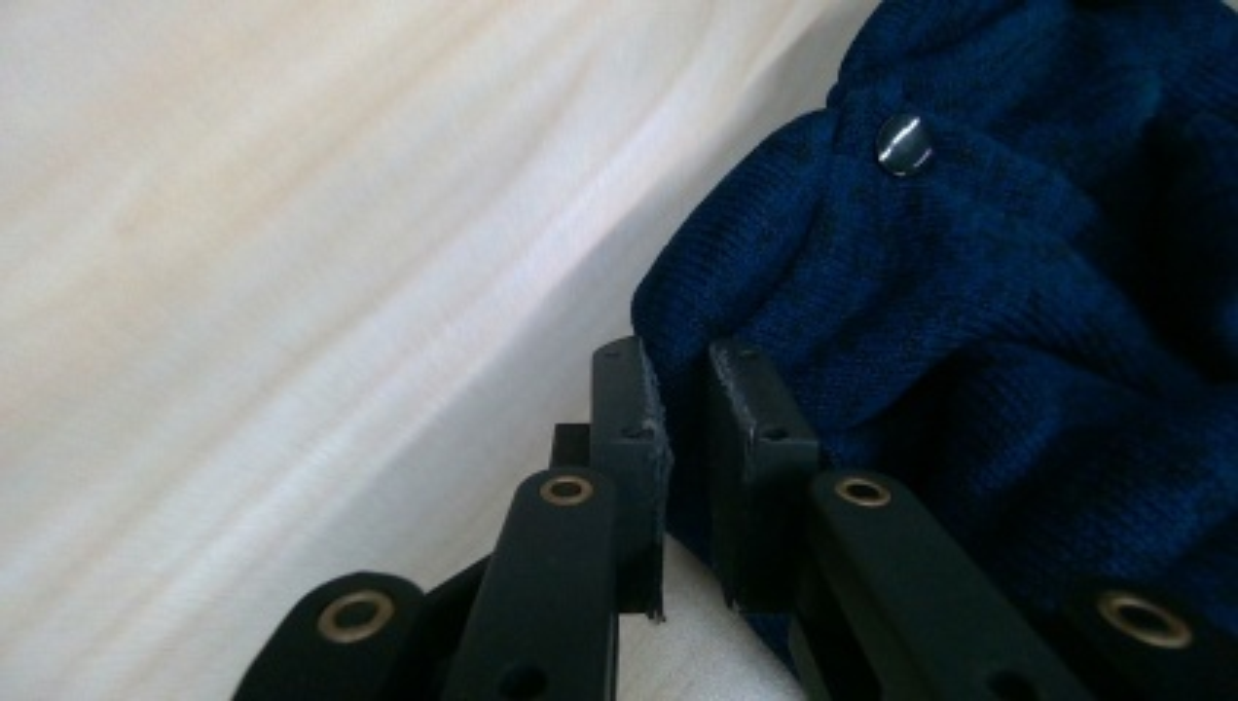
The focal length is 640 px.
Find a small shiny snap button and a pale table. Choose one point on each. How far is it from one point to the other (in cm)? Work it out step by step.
Small shiny snap button: at (903, 141), depth: about 11.3 cm
Pale table: at (296, 264), depth: about 14.3 cm
Gap across the image: about 12.5 cm
Depth gap = 14.3 - 11.3 = 3.0 cm
Distance = sqrt(gap across the image^2 + depth gap^2) = sqrt(12.5^2 + 3.0^2) = 12.9 cm
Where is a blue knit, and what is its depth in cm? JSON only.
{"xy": [938, 334], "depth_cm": 10.4}
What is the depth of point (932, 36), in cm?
13.5
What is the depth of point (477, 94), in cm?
15.9
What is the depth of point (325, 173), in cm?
15.0
